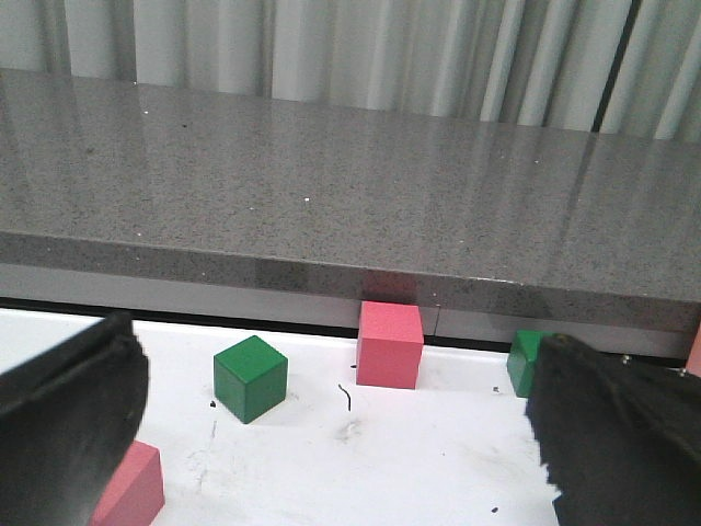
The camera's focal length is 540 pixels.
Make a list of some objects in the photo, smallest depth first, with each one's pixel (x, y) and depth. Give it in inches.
red block: [134, 495], 14.1 in
green block: [250, 375], 18.2 in
red block: [390, 335], 20.0 in
green block: [523, 355], 20.9 in

